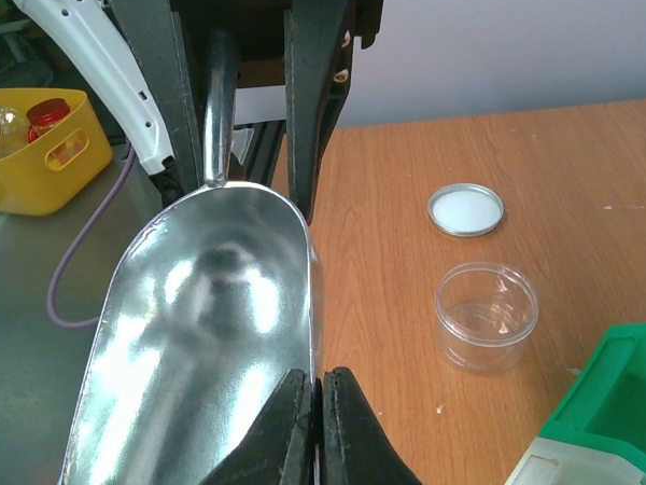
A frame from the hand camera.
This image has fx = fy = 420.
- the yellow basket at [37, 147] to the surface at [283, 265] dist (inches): 25.4
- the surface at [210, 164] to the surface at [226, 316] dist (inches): 1.8
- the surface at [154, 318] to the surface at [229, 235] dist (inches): 1.3
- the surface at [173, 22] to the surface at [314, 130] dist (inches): 2.1
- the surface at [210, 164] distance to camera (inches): 5.0
